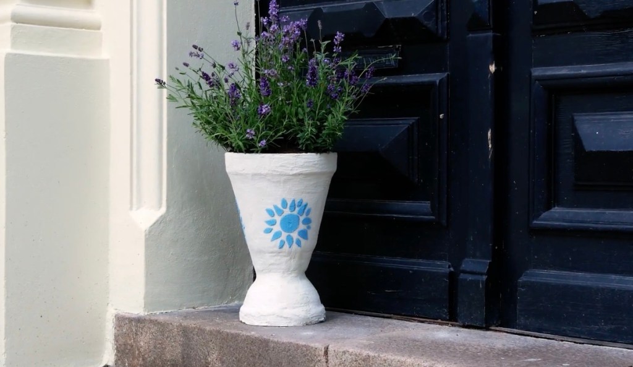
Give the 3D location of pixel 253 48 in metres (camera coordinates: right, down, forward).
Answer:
(-0.20, -0.43, 2.77)

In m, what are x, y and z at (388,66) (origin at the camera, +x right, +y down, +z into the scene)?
(0.21, -0.35, 2.60)

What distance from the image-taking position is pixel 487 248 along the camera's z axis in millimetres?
2385

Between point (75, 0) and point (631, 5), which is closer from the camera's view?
point (631, 5)

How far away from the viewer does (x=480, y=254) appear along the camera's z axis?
2.40 metres

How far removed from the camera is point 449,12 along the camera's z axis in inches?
97.7

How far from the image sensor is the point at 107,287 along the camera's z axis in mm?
2730

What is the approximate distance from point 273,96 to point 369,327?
2.26ft

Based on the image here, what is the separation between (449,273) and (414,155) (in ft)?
1.17

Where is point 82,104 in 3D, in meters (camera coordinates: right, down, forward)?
(-0.72, -0.24, 2.67)

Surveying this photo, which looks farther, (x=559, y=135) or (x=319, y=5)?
(x=319, y=5)

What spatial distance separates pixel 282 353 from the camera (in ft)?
7.23

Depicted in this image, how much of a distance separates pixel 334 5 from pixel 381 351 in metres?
1.14

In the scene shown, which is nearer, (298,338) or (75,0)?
(298,338)

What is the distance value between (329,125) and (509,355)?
0.76 meters

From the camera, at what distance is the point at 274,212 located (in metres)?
2.38

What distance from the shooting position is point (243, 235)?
2.87 meters

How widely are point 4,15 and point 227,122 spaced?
30.0 inches

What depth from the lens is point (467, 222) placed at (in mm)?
2443

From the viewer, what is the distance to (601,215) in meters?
2.22

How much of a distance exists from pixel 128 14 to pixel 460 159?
110cm
